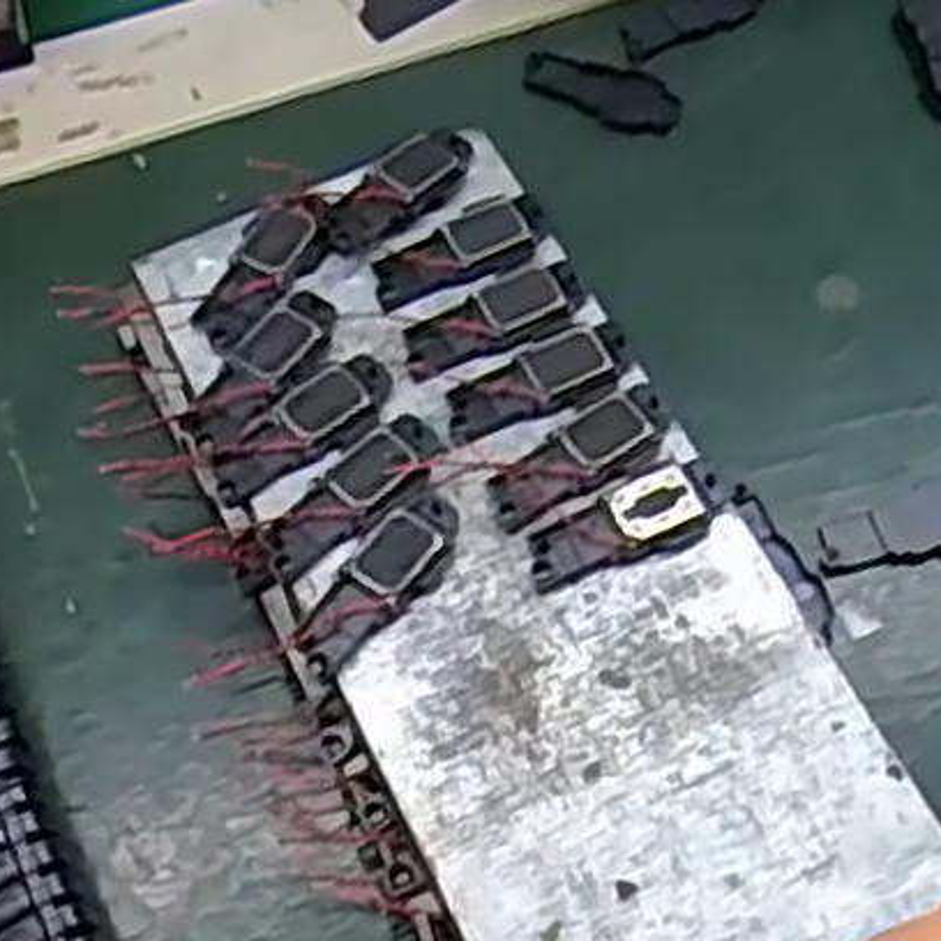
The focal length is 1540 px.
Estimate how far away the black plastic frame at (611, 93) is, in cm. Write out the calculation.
Edge pixels: (522, 79), (681, 111)
Real size: about 3.9 cm
Size in pixels = sqrt((681 - 522)^2 + (111 - 79)^2) = 162 px
Distance from the camera = focal length * real size / size in pixels = 1540 * 3.9 / 162 = 37.1 cm
